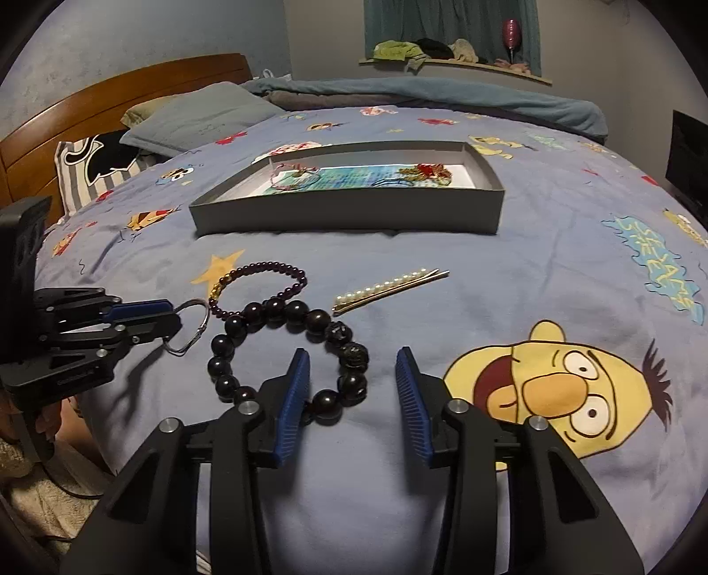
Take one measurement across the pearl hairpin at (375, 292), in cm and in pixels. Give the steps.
True size ≈ 6.6 cm
Endpoints: (332, 308), (439, 269)
Apparent size = √((439 - 332)² + (308 - 269)²) = 114 px
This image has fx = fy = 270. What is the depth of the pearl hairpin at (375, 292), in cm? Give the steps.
Distance from the camera = focal length × true size / apparent size = 270 × 6.6 / 114 = 15.6 cm
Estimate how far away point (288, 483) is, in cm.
9.5
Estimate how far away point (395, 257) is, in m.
0.178
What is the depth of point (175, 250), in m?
0.238
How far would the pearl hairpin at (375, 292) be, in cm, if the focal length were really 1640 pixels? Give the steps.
Distance from the camera = focal length × true size / apparent size = 1640 × 6.6 / 114 = 94.9 cm
